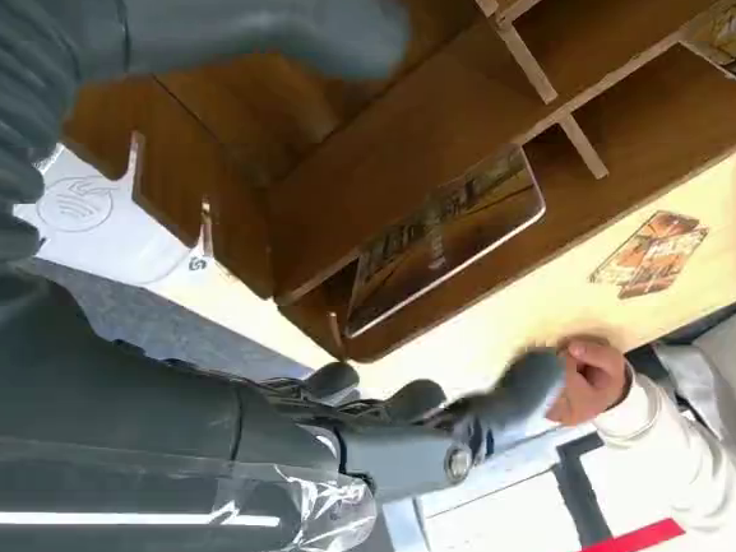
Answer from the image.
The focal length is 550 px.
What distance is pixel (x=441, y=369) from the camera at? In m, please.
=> 0.526 m
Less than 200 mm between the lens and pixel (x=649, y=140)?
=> Yes
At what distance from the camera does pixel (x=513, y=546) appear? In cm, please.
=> 350.1 cm
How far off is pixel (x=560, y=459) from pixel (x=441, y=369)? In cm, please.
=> 331.8 cm
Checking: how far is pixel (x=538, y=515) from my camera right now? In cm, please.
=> 347.0 cm
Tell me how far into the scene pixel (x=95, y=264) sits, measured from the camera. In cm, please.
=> 27.8 cm
